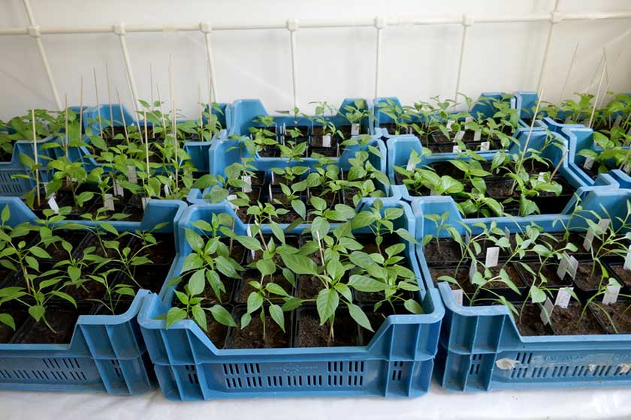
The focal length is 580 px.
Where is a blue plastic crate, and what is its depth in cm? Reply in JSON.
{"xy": [291, 366], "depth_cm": 86.1}
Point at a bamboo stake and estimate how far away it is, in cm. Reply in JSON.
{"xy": [36, 157], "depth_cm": 115.6}
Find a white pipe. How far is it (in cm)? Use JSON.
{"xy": [293, 53], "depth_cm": 145.4}
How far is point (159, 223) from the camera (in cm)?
108.5
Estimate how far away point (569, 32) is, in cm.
146.0
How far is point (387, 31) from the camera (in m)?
1.453
